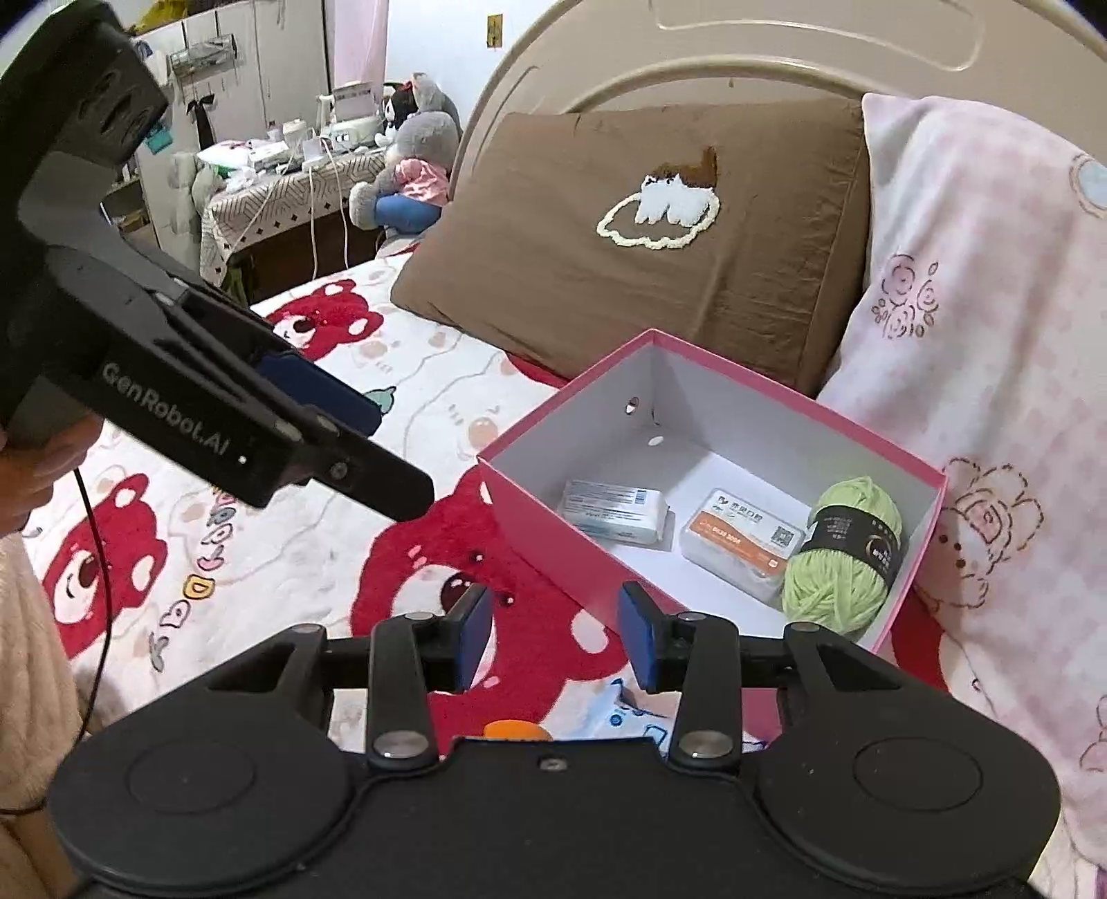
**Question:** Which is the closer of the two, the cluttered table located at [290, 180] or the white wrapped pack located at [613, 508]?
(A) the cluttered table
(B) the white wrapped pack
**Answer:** (B) the white wrapped pack

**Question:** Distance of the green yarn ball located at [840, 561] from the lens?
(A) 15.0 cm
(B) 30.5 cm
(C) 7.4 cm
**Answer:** (B) 30.5 cm

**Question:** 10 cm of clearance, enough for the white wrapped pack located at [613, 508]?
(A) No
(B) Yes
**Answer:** (B) Yes

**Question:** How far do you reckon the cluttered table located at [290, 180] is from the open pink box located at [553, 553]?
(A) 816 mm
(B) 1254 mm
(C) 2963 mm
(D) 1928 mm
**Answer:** (B) 1254 mm

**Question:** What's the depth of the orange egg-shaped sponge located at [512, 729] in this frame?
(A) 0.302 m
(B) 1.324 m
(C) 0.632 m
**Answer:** (A) 0.302 m

